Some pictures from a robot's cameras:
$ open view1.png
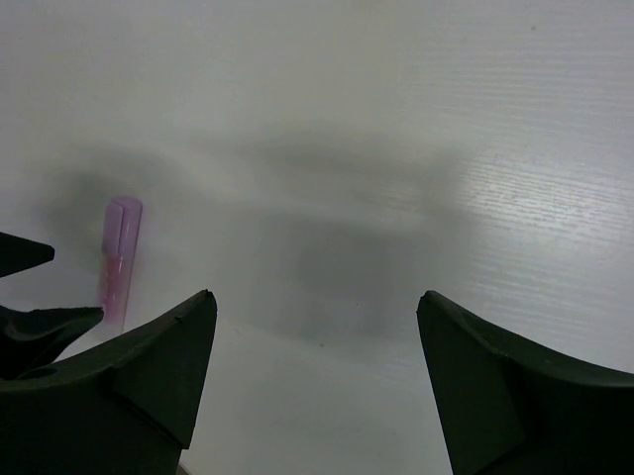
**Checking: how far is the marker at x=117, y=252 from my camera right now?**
Depth: 289 millimeters.

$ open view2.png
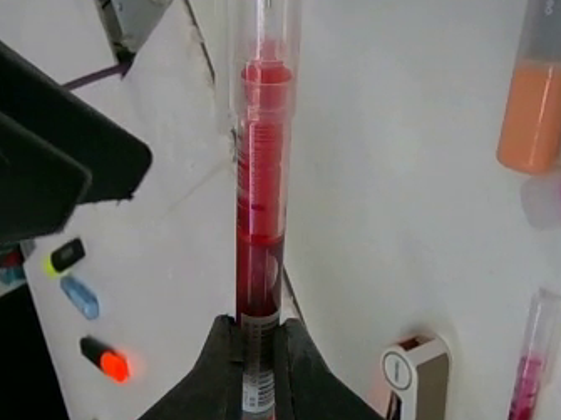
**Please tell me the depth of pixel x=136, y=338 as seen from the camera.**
Depth: 667 millimeters.

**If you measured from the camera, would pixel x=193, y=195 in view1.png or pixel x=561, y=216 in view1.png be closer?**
Pixel x=561, y=216 in view1.png is nearer.

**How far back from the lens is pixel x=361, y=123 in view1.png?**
I'd estimate 241 millimeters.

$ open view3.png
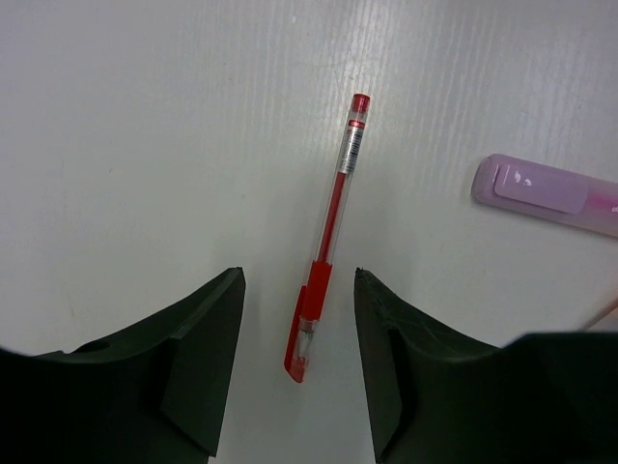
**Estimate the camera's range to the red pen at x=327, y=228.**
I'd say 192 millimeters.

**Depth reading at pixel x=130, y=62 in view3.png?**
Looks like 187 millimeters.

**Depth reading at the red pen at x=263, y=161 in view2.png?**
Somewhere near 120 millimeters.

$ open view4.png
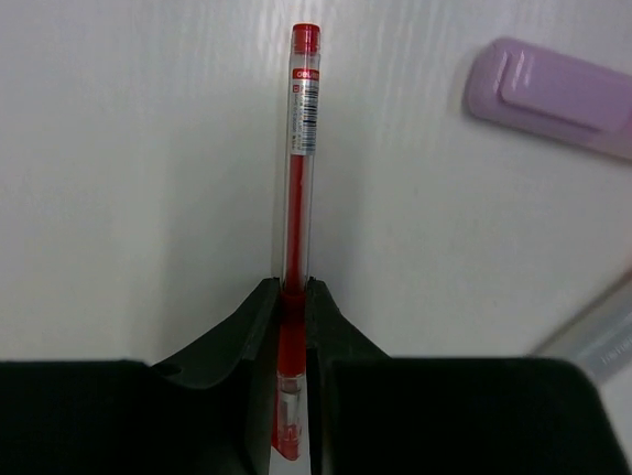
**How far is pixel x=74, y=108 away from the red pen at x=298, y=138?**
About 69 millimeters apart.

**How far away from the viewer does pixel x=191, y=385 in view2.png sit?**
Estimated at 101 millimeters.

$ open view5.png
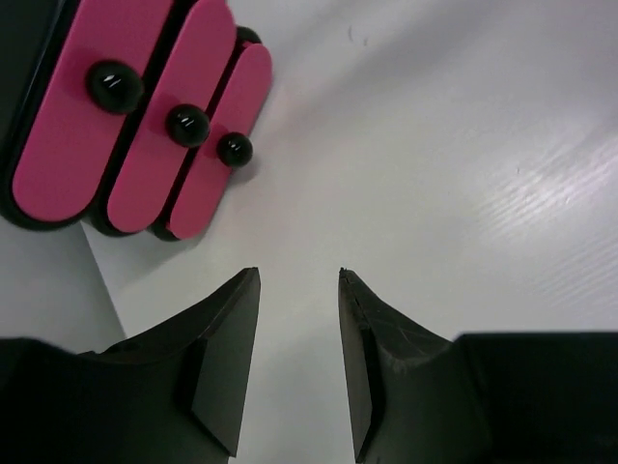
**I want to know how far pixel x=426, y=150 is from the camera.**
About 304 millimeters from the camera.

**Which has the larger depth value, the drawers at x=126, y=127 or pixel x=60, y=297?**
That would be pixel x=60, y=297.

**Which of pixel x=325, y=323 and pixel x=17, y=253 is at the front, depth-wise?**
Pixel x=325, y=323 sits closer.

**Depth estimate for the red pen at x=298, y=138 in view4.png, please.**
133 millimeters.

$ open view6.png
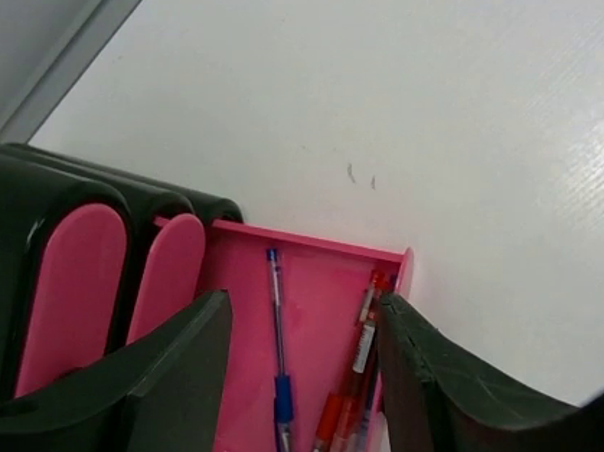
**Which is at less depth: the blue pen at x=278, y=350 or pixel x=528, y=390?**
I'd say pixel x=528, y=390.

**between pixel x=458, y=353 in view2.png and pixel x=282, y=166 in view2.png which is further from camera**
I think pixel x=458, y=353 in view2.png.

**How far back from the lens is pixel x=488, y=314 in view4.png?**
About 158 millimeters from the camera.

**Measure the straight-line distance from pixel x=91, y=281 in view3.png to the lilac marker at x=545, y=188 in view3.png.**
Roughly 234 millimeters.

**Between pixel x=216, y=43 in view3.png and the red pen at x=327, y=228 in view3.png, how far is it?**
I get 106 millimeters.

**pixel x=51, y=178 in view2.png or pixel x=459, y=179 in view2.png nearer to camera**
It looks like pixel x=51, y=178 in view2.png is nearer.

